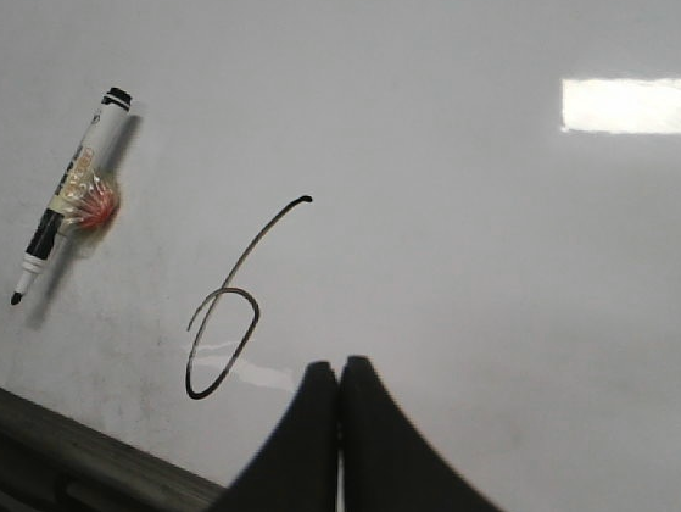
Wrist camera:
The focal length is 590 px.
### Is the spot at pixel x=185, y=379 or the spot at pixel x=463, y=482 the nearer one?
the spot at pixel x=463, y=482

### Taking depth into account, what's the distance between the spot at pixel x=463, y=482 and the spot at pixel x=367, y=324 in cm?
19.6 centimetres

### how far away is the spot at pixel x=612, y=318 from the camera in this shot
(in cm)
22.5 centimetres

### distance from camera to the spot at pixel x=367, y=324 in cm?
27.0 centimetres

### Is the spot at pixel x=82, y=195 out past 20 centimetres from the camera? Answer yes or no.
yes

